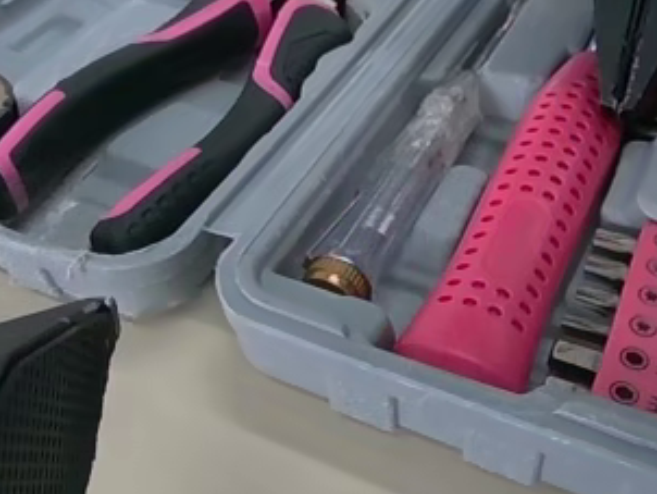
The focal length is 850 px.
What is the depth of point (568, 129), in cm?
18.6
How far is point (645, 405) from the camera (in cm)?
13.8
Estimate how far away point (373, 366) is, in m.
0.142
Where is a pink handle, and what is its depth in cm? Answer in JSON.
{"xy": [479, 323], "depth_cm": 14.8}
